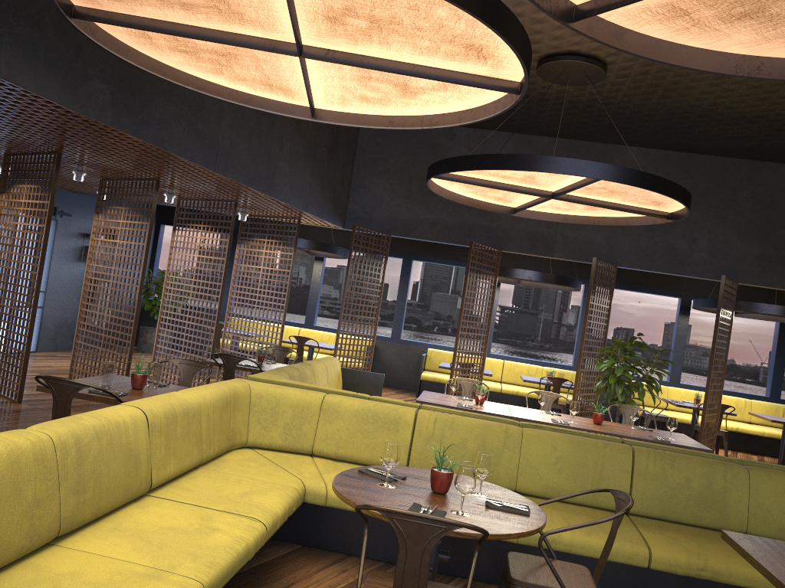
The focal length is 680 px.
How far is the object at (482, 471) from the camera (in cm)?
332.7
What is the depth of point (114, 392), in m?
4.463
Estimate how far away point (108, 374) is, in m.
4.578
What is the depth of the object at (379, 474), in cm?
340.8
